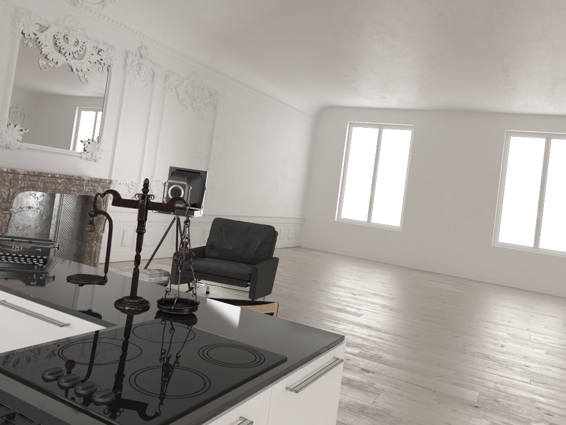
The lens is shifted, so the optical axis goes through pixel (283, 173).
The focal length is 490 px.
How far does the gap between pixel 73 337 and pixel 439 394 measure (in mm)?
3221

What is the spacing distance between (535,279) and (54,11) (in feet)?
33.8

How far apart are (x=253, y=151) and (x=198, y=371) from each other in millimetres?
9348

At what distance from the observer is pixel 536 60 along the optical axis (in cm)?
725

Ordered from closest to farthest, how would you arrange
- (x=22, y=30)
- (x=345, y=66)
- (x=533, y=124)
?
(x=22, y=30), (x=345, y=66), (x=533, y=124)

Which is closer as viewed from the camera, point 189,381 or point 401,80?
point 189,381

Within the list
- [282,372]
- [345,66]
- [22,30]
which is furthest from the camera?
[345,66]

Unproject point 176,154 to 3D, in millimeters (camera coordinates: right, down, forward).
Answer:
(-1828, -319, 8351)

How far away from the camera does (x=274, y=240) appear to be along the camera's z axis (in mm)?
5970

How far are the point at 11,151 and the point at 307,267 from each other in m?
5.65

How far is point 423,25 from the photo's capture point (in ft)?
21.3

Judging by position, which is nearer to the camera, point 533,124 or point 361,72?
point 361,72

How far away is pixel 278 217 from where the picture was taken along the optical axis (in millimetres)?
11842

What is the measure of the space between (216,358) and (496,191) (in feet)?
35.6

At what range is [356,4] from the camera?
20.0ft

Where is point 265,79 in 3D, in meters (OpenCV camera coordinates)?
(-0.37, -1.99, 10.41)

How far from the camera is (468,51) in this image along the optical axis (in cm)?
726

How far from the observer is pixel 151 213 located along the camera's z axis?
7.93 meters

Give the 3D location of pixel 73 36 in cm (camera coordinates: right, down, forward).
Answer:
(-271, -176, 631)

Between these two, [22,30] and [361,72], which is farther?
[361,72]

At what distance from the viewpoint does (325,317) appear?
5.70m

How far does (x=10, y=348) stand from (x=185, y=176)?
4.42m

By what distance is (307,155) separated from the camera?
12.9 meters
